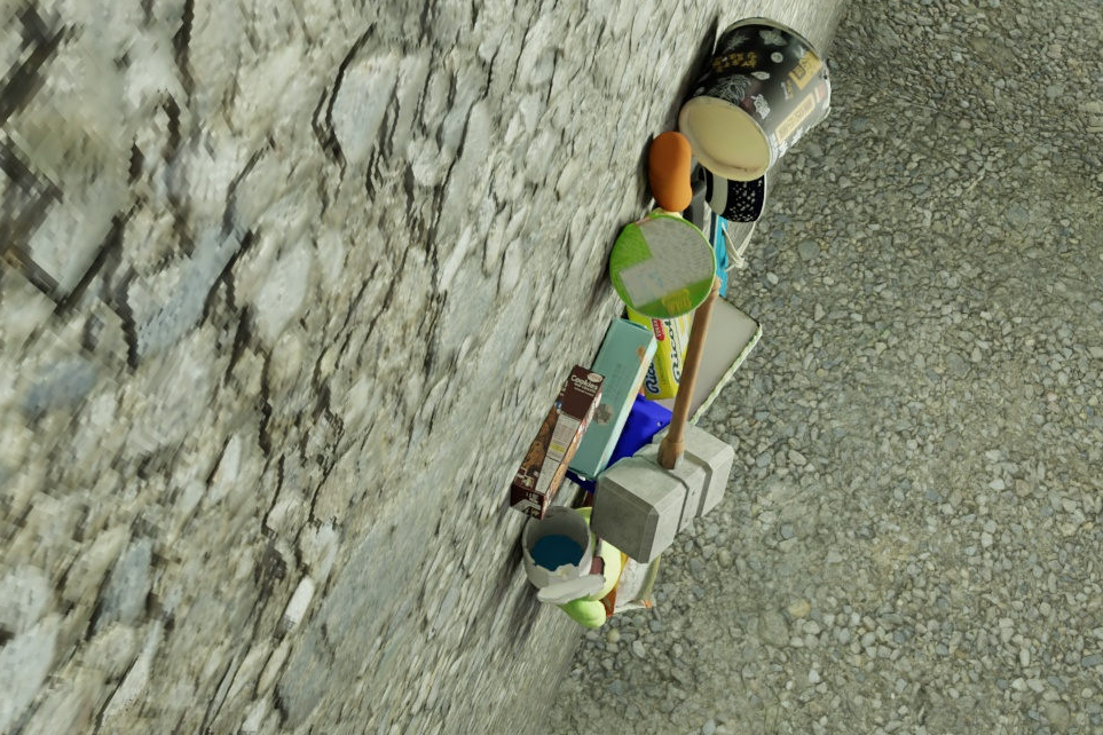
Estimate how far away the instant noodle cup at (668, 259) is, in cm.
101.6
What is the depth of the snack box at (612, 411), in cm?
115.6
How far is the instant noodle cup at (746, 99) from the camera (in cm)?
105.2
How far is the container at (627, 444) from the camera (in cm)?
124.1
